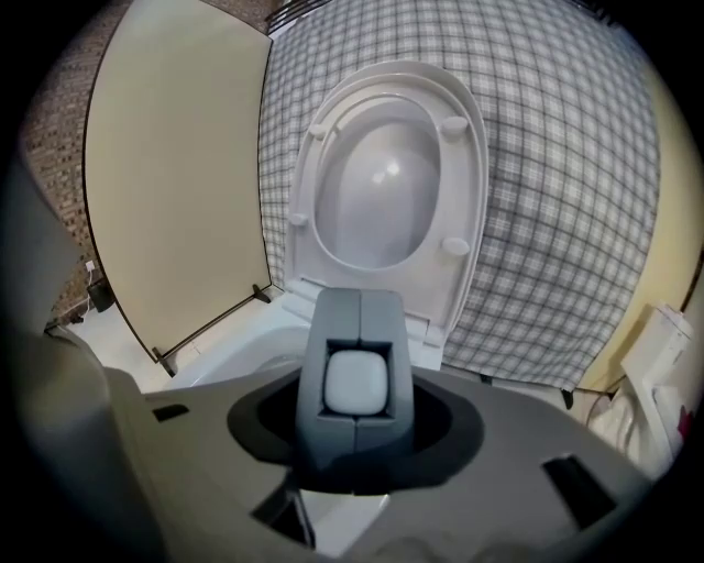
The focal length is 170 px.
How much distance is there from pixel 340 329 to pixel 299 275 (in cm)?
34.0

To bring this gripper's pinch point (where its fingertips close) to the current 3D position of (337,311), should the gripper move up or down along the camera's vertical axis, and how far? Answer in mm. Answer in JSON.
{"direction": "up", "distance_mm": 36}

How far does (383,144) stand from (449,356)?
757 millimetres

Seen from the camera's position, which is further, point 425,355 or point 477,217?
point 425,355

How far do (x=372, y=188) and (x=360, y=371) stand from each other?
0.33 m

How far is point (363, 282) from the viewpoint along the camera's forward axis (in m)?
0.31

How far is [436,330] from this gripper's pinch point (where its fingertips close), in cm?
23.1

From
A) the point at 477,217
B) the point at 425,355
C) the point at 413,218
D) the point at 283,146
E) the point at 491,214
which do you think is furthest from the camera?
the point at 283,146

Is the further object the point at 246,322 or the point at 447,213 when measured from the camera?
the point at 246,322

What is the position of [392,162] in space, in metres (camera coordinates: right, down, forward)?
(0.077, -0.226, 0.277)

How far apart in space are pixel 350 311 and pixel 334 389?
0.124 feet

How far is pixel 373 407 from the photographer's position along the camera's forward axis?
6.4cm

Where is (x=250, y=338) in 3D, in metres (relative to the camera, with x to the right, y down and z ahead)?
(-0.193, 0.111, 0.276)

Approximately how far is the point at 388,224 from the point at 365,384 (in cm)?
30.0

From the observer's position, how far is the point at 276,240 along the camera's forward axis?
935 mm

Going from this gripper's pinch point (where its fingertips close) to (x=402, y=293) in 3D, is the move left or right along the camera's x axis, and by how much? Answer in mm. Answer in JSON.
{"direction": "right", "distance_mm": 96}

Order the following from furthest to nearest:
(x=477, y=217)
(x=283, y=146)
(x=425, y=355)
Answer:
(x=283, y=146), (x=425, y=355), (x=477, y=217)

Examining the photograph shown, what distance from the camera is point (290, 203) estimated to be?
0.33 meters

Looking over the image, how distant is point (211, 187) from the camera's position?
0.63 m

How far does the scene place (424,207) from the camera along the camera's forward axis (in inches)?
10.81

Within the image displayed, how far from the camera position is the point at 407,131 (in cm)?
24.3

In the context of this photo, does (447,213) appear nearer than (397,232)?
Yes

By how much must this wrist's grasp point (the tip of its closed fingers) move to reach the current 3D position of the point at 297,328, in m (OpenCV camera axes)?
(-0.104, 0.046, 0.214)

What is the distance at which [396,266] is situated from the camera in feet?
0.86

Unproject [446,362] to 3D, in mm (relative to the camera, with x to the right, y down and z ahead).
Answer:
(403, 358, 617)

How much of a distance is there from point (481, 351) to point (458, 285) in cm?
52.0

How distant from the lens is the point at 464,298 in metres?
0.24
